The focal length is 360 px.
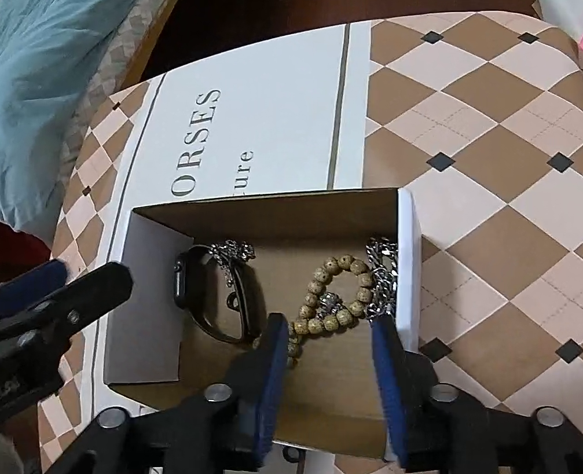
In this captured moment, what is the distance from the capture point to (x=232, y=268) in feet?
0.769

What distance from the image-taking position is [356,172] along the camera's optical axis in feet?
0.784

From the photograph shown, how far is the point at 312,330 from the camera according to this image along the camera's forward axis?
0.677 ft

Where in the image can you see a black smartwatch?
[193, 286]

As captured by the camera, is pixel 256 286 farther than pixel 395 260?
Yes

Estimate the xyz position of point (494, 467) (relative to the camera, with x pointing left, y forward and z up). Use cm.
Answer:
(-3.7, 4.9, -4.5)

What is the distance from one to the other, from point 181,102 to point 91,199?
0.505 ft

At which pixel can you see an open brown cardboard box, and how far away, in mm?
(407, 257), 140 mm

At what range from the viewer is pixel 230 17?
1130 mm

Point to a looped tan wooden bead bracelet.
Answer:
(326, 298)

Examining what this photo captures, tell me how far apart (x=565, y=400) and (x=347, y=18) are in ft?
3.452

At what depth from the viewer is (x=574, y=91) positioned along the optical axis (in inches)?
7.17

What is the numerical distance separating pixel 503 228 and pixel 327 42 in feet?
0.720

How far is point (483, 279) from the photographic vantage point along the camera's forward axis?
185 mm

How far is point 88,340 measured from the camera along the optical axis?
311 mm

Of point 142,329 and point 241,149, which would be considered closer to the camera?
point 142,329

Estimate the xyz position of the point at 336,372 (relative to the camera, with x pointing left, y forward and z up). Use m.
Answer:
(-0.026, 0.206, -0.083)

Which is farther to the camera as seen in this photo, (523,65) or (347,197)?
(523,65)

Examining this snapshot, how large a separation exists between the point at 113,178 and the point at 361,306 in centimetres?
30.2

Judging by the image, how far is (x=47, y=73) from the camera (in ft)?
1.301
